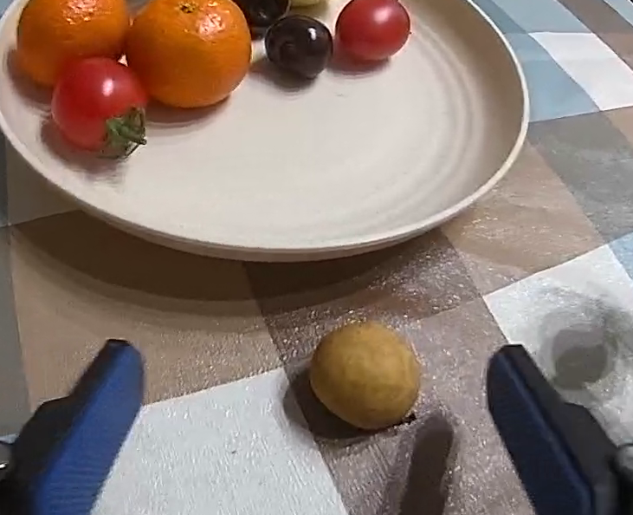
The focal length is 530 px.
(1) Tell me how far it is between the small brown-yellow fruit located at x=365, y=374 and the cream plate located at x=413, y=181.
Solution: 7.7 cm
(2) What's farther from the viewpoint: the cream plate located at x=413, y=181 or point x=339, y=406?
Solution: the cream plate located at x=413, y=181
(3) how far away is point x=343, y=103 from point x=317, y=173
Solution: 3.8 cm
